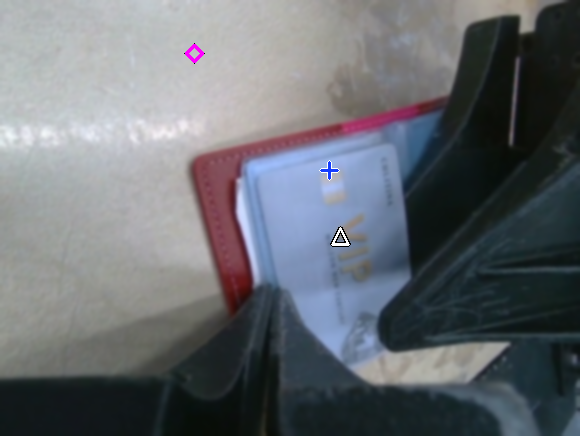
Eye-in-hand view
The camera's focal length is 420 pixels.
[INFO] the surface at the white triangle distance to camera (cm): 15.1
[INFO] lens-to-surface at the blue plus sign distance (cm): 14.5
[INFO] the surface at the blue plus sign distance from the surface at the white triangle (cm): 2.4
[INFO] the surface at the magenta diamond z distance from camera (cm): 13.3
